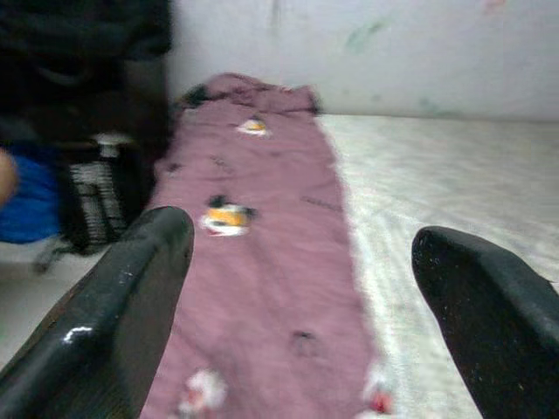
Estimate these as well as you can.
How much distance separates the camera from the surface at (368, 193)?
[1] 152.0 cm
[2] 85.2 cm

[2] 85.2 cm

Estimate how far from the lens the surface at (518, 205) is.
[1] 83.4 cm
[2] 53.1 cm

[1] 83.4 cm

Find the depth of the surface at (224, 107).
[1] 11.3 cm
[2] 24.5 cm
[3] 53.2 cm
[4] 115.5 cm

[4] 115.5 cm

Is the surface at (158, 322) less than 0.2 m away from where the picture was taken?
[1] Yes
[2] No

[1] Yes

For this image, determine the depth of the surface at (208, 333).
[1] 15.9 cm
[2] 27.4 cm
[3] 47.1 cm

[3] 47.1 cm

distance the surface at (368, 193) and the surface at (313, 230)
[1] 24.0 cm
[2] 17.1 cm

[1] 24.0 cm

